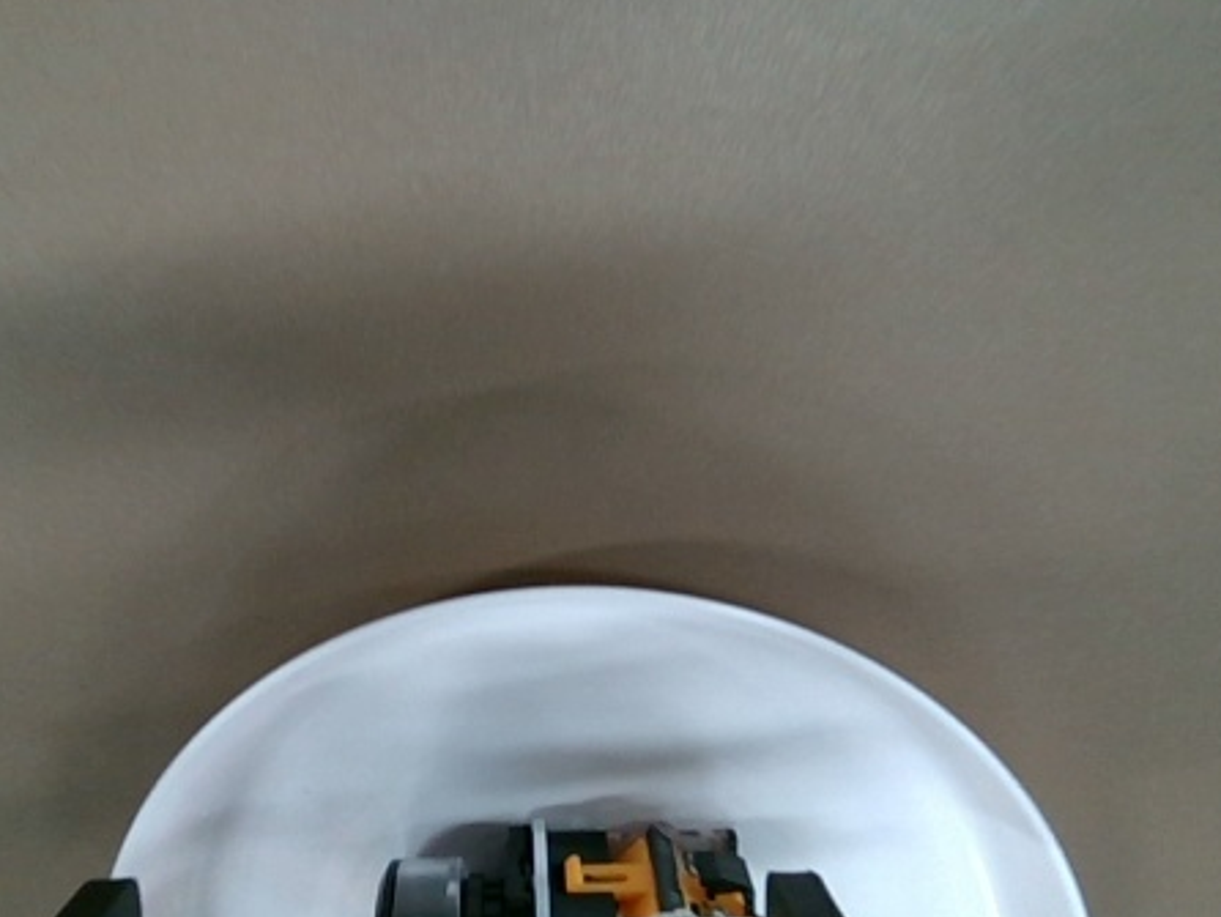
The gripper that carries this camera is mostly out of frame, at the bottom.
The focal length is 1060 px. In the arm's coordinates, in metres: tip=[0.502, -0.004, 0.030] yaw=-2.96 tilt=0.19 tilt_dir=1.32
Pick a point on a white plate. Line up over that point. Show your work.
White plate: pixel (458, 718)
Spot straight below the gripper: (477, 779)
Gap right in the picture ~ -0.003 m
Gap up in the picture ~ 0.013 m
Picture right, in the arm's axes = (cos(yaw), sin(yaw)) = (cos(-2.96), sin(-2.96)) = (-0.984, -0.181)
Picture up, in the arm's axes = (-sin(yaw), cos(yaw)) = (0.181, -0.984)
Move = gap right * picture right + gap up * picture up = -0.003 * (-0.984, -0.181) + 0.013 * (0.181, -0.984) = (0.005, -0.012) m
Goal = tip + move = (0.502, -0.004) + (0.005, -0.012) = (0.507, -0.016) m
Length of the move = sqrt(0.005**2 + (-0.012)**2) = 0.013 m
Lined up before moving (within 0.02 m)? 0.013 < 0.02, so yes
